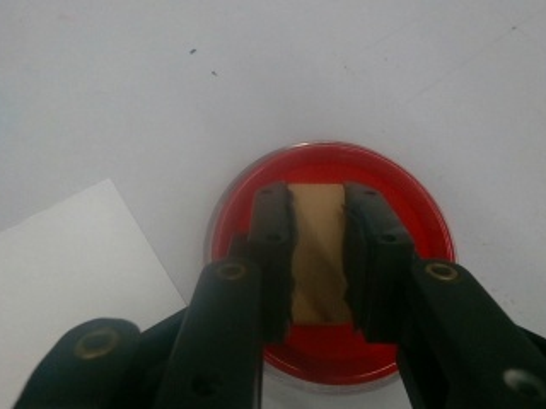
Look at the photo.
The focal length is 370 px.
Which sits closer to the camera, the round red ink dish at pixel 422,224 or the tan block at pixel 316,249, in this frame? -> The tan block
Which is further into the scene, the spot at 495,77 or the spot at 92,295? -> The spot at 495,77
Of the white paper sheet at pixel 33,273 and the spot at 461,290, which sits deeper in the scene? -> The white paper sheet at pixel 33,273
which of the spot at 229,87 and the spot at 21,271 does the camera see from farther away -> The spot at 229,87
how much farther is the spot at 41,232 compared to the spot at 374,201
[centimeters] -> About 3.8 cm
